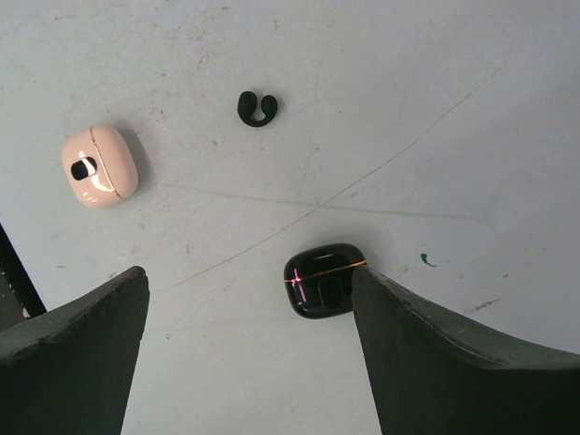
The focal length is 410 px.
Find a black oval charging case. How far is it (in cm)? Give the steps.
Position in the image: (320, 270)
Endpoints: (320, 247), (333, 314)
Apparent span = √((333 − 320)² + (314 − 247)²) = 68 px
True span ≈ 4.3 cm
Distance = focal length × true span / apparent span = 410 × 4.3 / 68 = 25.9 cm
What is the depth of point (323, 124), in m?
0.273
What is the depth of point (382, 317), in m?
0.114
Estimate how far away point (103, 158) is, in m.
0.264
